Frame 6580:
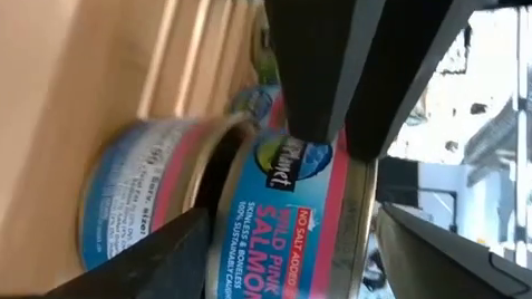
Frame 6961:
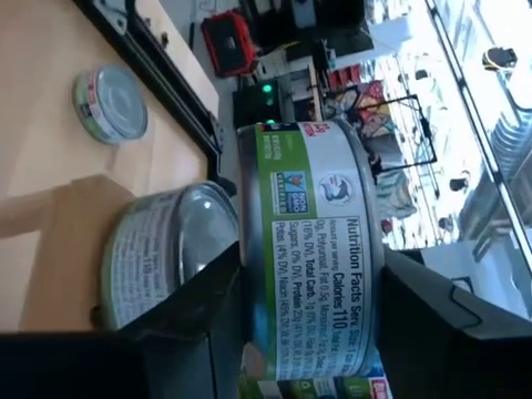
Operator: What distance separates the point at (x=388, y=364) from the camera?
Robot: I'd estimate 8.4 centimeters.
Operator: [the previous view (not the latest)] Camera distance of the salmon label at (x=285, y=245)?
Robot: 11.3 centimeters from the camera.
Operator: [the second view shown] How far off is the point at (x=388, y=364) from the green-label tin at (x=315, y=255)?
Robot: I get 3.1 centimeters.
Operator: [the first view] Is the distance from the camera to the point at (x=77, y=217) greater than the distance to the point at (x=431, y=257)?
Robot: Yes
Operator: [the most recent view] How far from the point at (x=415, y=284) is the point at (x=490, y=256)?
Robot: Approximately 444.3 centimeters.
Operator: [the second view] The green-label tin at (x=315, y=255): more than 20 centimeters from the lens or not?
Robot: No
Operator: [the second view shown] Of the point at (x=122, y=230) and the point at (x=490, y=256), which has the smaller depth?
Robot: It's the point at (x=122, y=230).
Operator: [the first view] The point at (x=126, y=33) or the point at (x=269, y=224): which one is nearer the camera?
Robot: The point at (x=269, y=224) is closest.
